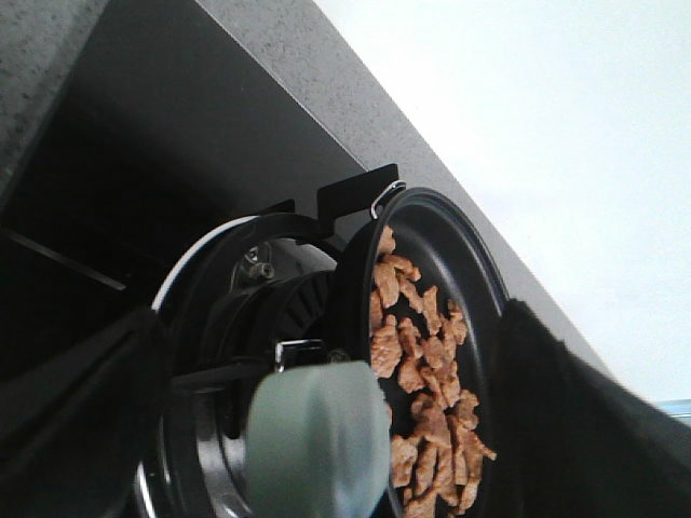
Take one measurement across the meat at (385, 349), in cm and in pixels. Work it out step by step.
Real span ≈ 2.4 cm
Opposite edges: (385, 318), (385, 377)
Apparent span = 377 − 318 = 59 px
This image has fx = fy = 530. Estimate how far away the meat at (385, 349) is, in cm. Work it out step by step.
Distance = focal length × real span / apparent span = 530 × 2.4 / 59 = 21.6 cm
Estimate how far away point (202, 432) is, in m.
0.193
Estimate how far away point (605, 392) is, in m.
0.078
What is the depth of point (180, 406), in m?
0.187
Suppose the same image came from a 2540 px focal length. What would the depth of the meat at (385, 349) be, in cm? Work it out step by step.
Distance = focal length × real span / apparent span = 2540 × 2.4 / 59 = 103.3 cm
